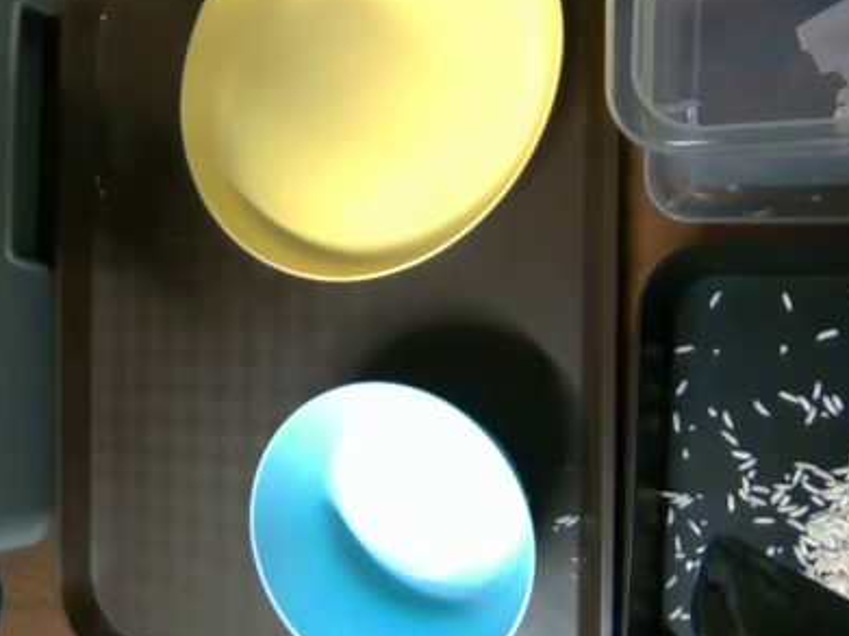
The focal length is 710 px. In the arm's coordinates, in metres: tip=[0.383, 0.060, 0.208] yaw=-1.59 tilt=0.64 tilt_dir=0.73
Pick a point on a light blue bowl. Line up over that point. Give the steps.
Light blue bowl: at (394, 537)
Going straight down, the gripper lands at: (577, 433)
Offset right in the picture: about -0.080 m
Offset up in the picture: about -0.052 m
Picture right, in the arm's axes = (cos(yaw), sin(yaw)) = (cos(-1.59), sin(-1.59)) = (-0.019, -1.000)
Picture up, in the arm's axes = (-sin(yaw), cos(yaw)) = (1.000, -0.019)
Move = offset right * picture right + offset up * picture up = -0.080 * (-0.019, -1.000) + (-0.052) * (1.000, -0.019) = (-0.050, 0.081) m
Goal = tip + move = (0.383, 0.060) + (-0.050, 0.081) = (0.333, 0.141) m
Distance to move = sqrt((-0.050)^2 + 0.081^2) = 0.095 m
Lined up to begin with (within 0.02 m)? 0.095 >= 0.02, so no
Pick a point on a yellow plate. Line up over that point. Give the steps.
Yellow plate: at (374, 61)
Going straight down, the gripper lands at: (577, 433)
Offset right in the picture: about -0.089 m
Offset up in the picture: about 0.167 m
Picture right, in the arm's axes = (cos(yaw), sin(yaw)) = (cos(-1.59), sin(-1.59)) = (-0.019, -1.000)
Picture up, in the arm's axes = (-sin(yaw), cos(yaw)) = (1.000, -0.019)
Move = offset right * picture right + offset up * picture up = -0.089 * (-0.019, -1.000) + 0.167 * (1.000, -0.019) = (0.169, 0.086) m
Goal = tip + move = (0.383, 0.060) + (0.169, 0.086) = (0.552, 0.146) m
Distance to move = sqrt(0.169^2 + 0.086^2) = 0.190 m
Lined up to begin with (within 0.02 m)? 0.190 >= 0.02, so no
